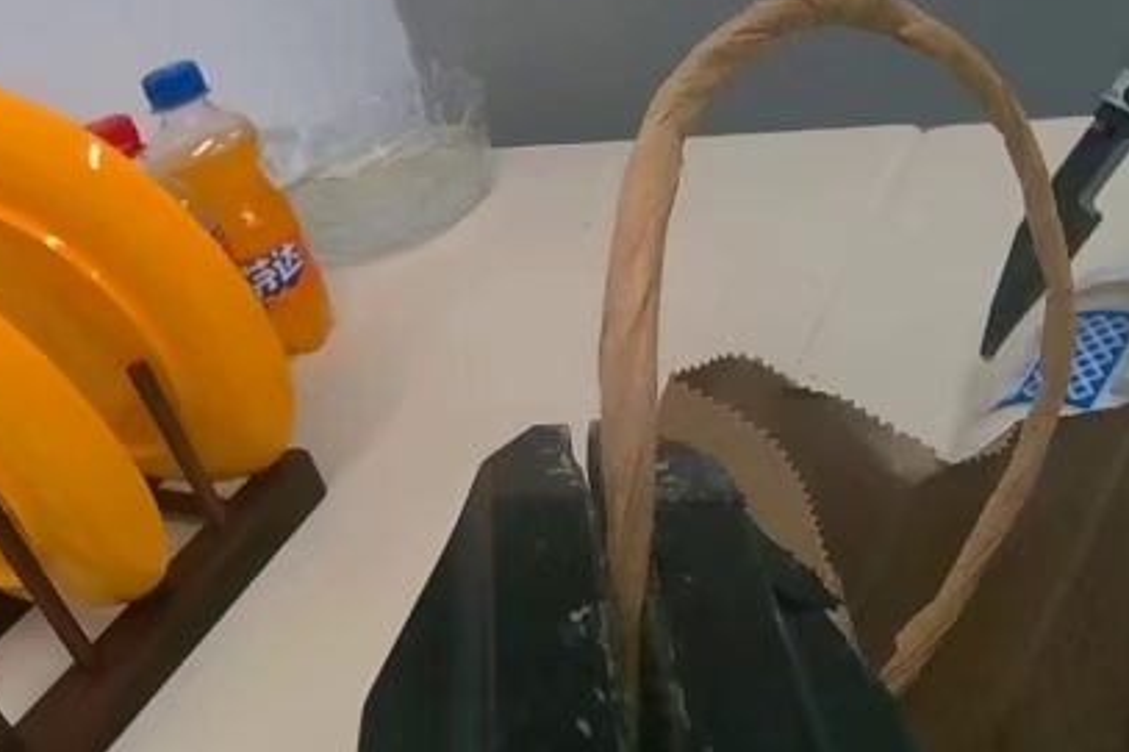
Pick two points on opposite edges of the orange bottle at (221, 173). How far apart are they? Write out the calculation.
True size ≈ 14.9 cm
Edges: (148, 76), (332, 320)
Size in pixels = sqrt((332 - 148)^2 + (320 - 76)^2) = 306 px
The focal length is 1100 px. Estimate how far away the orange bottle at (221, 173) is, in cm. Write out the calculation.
Distance = focal length * true size / size in pixels = 1100 * 14.9 / 306 = 53.6 cm
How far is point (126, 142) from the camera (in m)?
0.450
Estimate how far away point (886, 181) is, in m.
0.541
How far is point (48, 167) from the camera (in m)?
0.338
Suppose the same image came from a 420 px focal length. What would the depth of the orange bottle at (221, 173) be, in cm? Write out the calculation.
Distance = focal length * true size / size in pixels = 420 * 14.9 / 306 = 20.5 cm
